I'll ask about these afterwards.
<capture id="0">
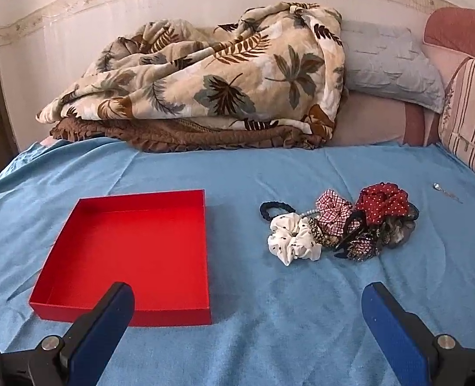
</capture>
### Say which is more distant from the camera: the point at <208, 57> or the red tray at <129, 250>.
the point at <208, 57>

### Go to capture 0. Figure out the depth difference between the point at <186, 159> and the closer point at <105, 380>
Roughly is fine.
17 inches

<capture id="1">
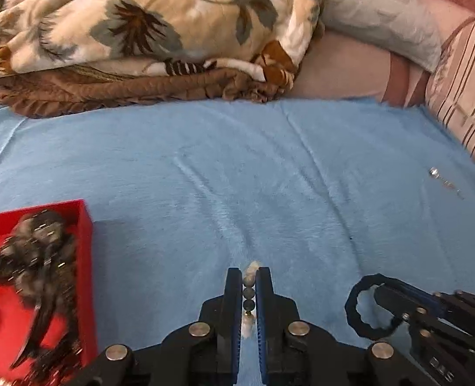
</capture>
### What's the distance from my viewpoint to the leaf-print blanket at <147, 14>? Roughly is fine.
13 inches

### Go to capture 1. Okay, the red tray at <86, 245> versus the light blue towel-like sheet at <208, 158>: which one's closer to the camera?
the red tray

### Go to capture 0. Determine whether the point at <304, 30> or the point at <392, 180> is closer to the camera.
the point at <392, 180>

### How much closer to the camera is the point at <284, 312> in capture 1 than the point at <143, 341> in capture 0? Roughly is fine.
6 inches

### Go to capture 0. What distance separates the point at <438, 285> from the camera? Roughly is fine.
11 inches

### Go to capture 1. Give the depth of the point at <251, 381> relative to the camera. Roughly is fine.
7 inches

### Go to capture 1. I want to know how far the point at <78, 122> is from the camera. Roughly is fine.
15 inches

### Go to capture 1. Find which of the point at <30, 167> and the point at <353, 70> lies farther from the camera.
the point at <353, 70>

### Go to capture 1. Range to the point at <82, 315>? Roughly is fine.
6 inches

